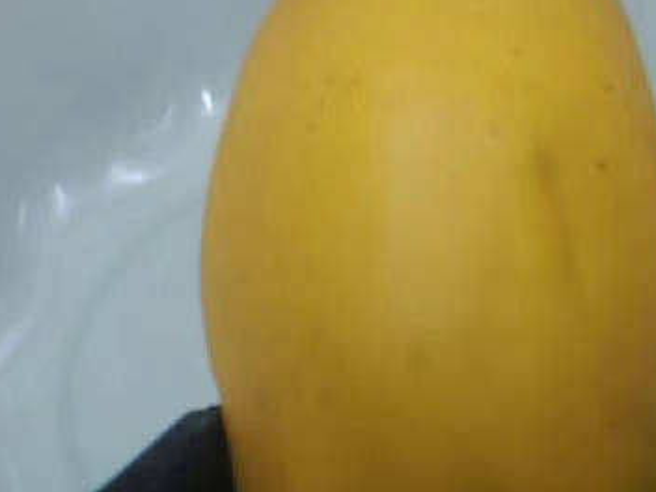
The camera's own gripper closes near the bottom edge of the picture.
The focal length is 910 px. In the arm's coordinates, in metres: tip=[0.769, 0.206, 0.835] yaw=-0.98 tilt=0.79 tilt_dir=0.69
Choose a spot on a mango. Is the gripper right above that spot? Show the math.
Mango: at (459, 306)
Spot straight below the gripper: (457, 477)
Error right in the picture: about 0.004 m
Error up in the picture: about 0.008 m
Picture right, in the arm's axes = (cos(yaw), sin(yaw)) = (cos(-0.98), sin(-0.98)) = (0.557, -0.830)
Picture up, in the arm's axes = (-sin(yaw), cos(yaw)) = (0.830, 0.557)
Move = error right * picture right + error up * picture up = 0.004 * (0.557, -0.830) + 0.008 * (0.830, 0.557) = (0.009, 0.001) m
Goal = tip + move = (0.769, 0.206) + (0.009, 0.001) = (0.778, 0.207) m
Distance to move = sqrt(0.009^2 + 0.001^2) = 0.009 m
Lined up (within 0.02 m)? 0.009 < 0.02, so yes
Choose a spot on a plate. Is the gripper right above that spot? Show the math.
Plate: at (10, 194)
Spot straight below the gripper: (457, 477)
Error right in the picture: about -0.114 m
Error up in the picture: about 0.080 m
Picture right, in the arm's axes = (cos(yaw), sin(yaw)) = (cos(-0.98), sin(-0.98)) = (0.557, -0.830)
Picture up, in the arm's axes = (-sin(yaw), cos(yaw)) = (0.830, 0.557)
Move = error right * picture right + error up * picture up = -0.114 * (0.557, -0.830) + 0.080 * (0.830, 0.557) = (0.003, 0.139) m
Goal = tip + move = (0.769, 0.206) + (0.003, 0.139) = (0.772, 0.345) m
Distance to move = sqrt(0.003^2 + 0.139^2) = 0.139 m
Lined up (within 0.02 m)? 0.139 >= 0.02, so no
